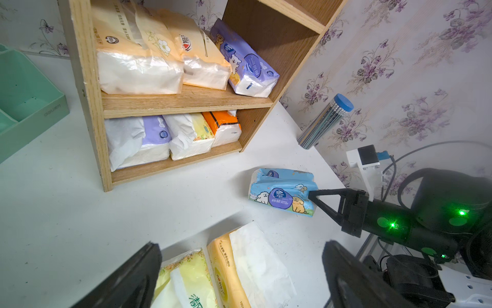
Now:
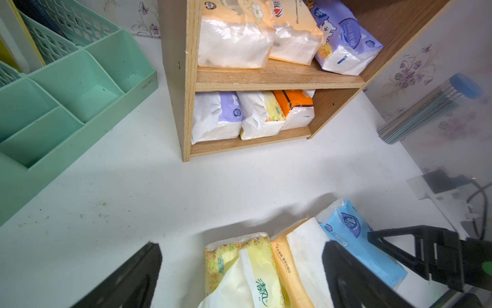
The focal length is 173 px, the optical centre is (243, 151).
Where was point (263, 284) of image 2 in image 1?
[197, 299]
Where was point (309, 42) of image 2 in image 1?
[219, 72]
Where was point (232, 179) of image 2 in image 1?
[165, 201]
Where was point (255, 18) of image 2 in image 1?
[162, 52]
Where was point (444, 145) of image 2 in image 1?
[342, 146]
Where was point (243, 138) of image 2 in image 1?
[174, 158]
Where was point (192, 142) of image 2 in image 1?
[112, 169]
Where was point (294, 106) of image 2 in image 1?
[220, 125]
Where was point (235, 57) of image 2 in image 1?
[147, 85]
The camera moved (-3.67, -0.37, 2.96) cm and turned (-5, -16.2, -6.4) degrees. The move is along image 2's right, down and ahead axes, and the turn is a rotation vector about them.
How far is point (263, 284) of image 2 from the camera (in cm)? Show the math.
Same point in image 1: (197, 299)
Lens distortion: small, but non-square pixels can throw off triangulation
Depth by eye ≈ 21.8 cm
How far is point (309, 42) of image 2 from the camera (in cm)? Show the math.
Same point in image 1: (219, 72)
Lens distortion: small, but non-square pixels can throw off triangulation
Depth by eye ≈ 23.8 cm
